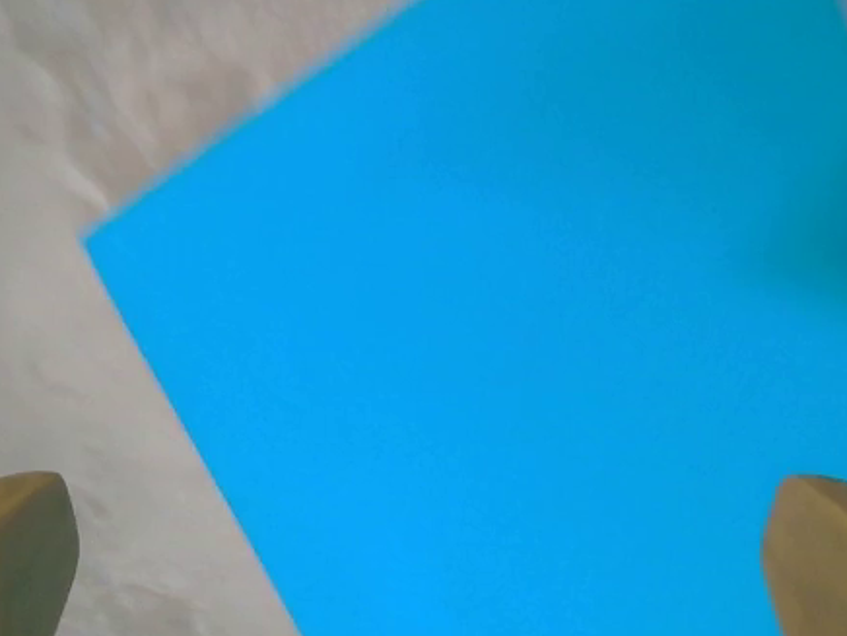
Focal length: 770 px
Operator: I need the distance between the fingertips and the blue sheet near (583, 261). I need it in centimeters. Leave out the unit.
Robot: 5.9
